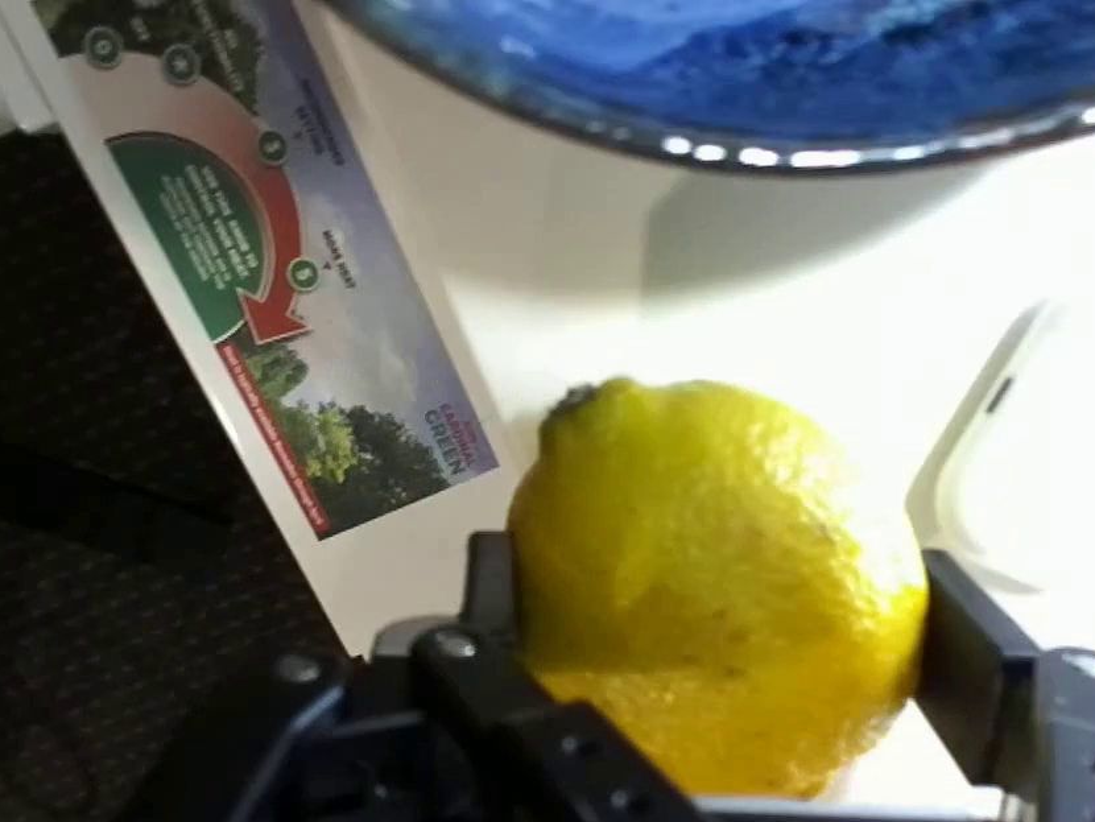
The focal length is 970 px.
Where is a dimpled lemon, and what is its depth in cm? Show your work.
Location: (722, 541)
Endpoints: (538, 453), (898, 712)
Apparent span = sqrt((898 - 538)**2 + (712 - 453)**2) = 443 px
Physical span ~ 6.7 cm
Distance = focal length * physical span / apparent span = 970 * 6.7 / 443 = 14.7 cm
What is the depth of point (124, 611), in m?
1.079
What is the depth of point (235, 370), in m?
0.347
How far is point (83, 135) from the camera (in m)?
0.317
